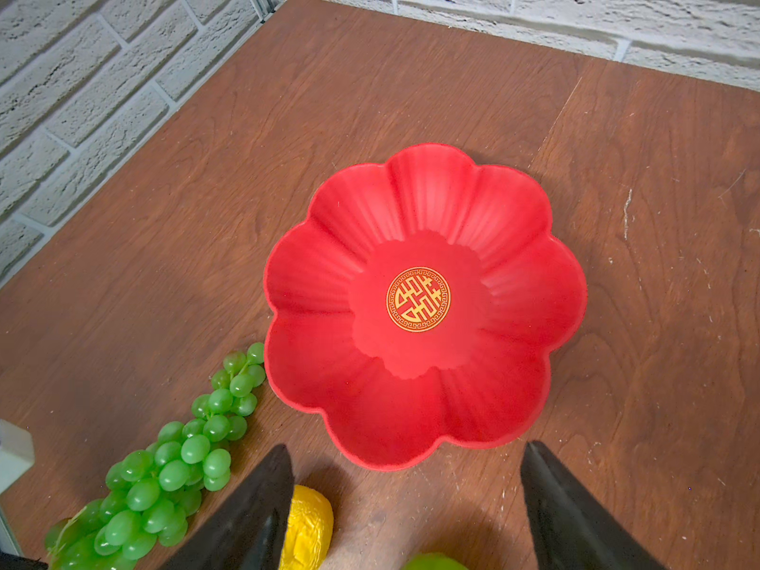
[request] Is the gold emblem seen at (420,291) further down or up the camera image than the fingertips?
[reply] up
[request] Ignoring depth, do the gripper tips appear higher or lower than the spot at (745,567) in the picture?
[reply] higher
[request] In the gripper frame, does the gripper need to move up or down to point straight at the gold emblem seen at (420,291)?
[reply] down
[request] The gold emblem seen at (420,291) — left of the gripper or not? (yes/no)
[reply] no
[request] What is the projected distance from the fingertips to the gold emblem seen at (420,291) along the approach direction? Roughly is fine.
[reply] 20 centimeters
